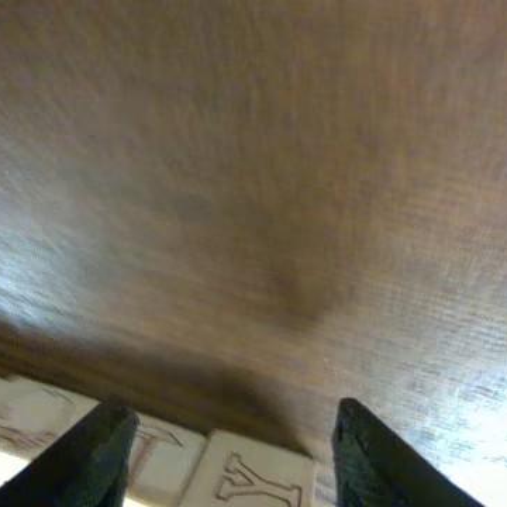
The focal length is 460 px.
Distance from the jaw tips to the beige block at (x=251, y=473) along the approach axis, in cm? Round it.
Approx. 1 cm.

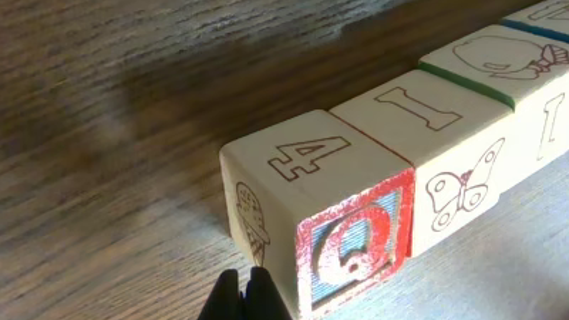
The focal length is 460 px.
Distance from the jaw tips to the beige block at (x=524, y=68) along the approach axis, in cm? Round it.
Approx. 4 cm.

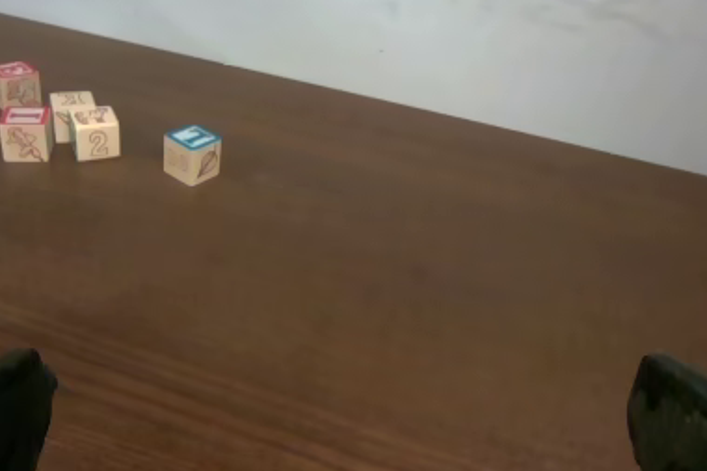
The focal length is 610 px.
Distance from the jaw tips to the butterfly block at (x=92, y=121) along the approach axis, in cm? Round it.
Approx. 34 cm.

